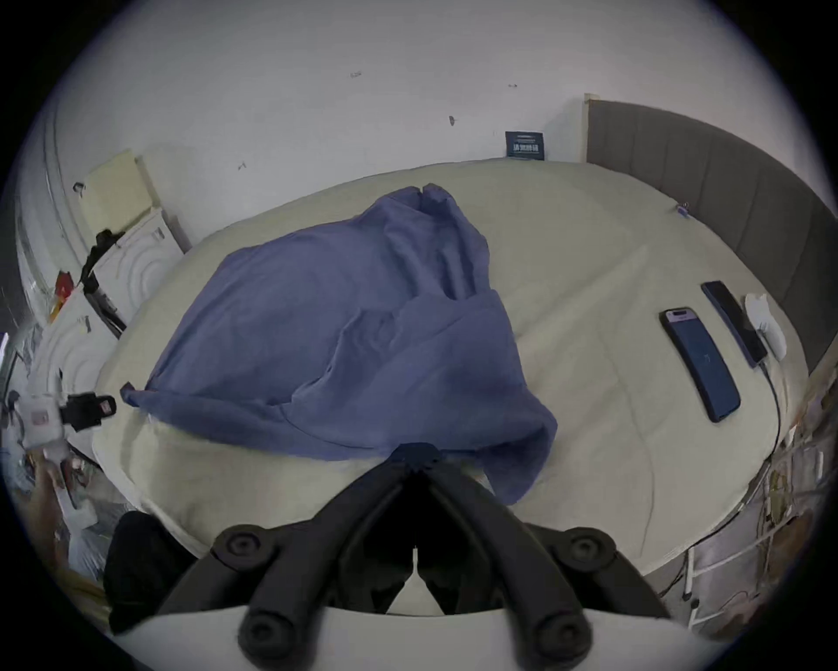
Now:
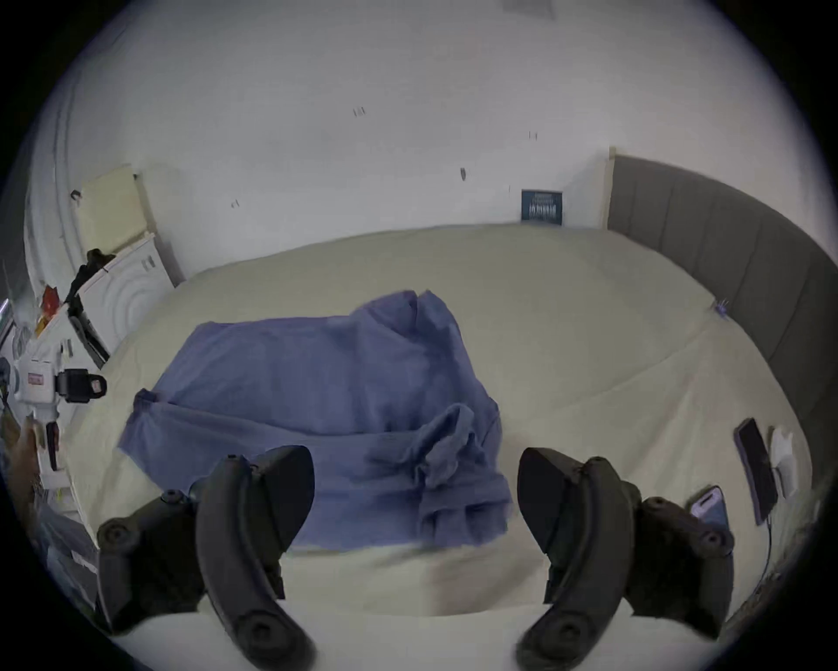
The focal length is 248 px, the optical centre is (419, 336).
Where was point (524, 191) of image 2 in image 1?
[508, 133]
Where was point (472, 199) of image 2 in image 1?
[460, 142]
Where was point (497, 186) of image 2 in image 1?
[482, 129]
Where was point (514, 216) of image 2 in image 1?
[500, 153]
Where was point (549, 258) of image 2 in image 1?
[528, 177]
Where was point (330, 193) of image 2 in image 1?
[331, 145]
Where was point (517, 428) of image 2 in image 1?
[504, 254]
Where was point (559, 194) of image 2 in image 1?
[540, 134]
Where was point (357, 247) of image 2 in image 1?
[362, 185]
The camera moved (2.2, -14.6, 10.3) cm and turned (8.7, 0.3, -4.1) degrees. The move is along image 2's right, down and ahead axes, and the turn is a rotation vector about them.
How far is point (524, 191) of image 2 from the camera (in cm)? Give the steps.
In image 1: (508, 133)
Lens distortion: too large to triangulate
Depth by eye ~ 78.3 cm
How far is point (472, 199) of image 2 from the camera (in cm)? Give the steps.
In image 1: (460, 142)
Lens distortion: too large to triangulate
Depth by eye ~ 82.2 cm
